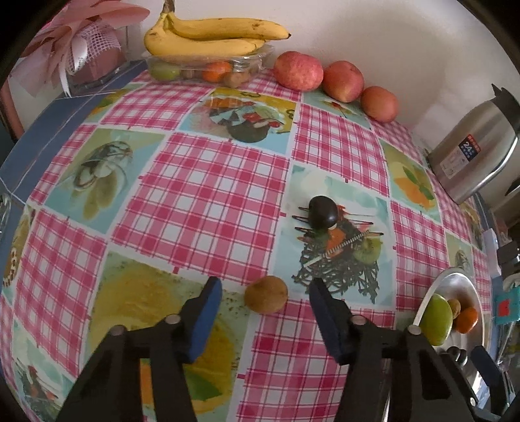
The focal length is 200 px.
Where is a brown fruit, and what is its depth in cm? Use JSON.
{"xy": [264, 296], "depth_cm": 11.2}
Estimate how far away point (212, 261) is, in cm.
13.3
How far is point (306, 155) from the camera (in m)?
0.191
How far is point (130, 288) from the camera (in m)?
0.112
